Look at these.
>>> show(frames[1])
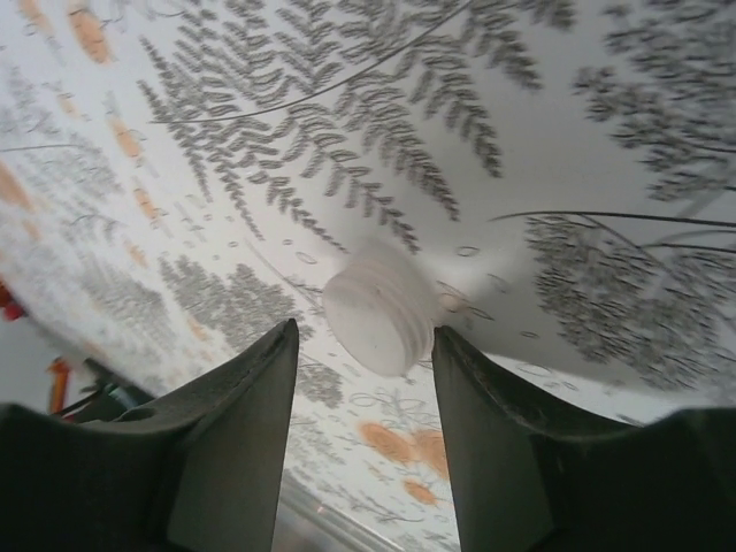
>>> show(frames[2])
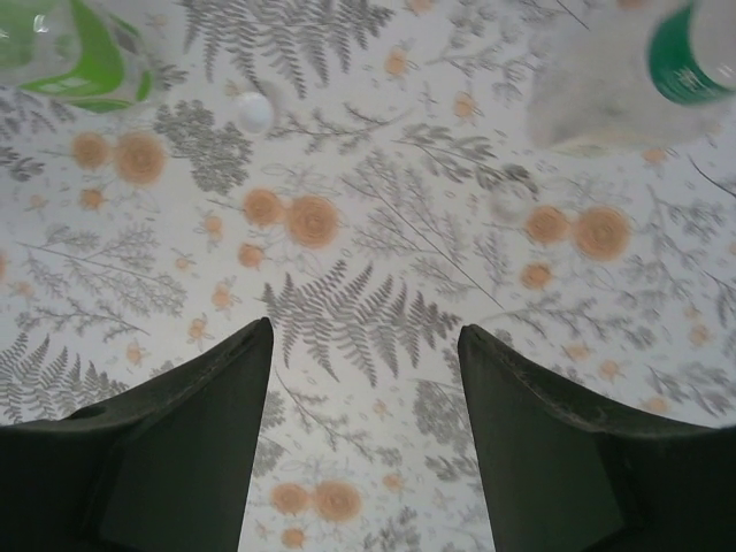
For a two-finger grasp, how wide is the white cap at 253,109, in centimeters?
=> 3.0
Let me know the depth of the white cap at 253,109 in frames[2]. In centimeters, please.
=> 34.2
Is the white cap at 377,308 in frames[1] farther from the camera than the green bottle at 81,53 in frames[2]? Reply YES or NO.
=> NO
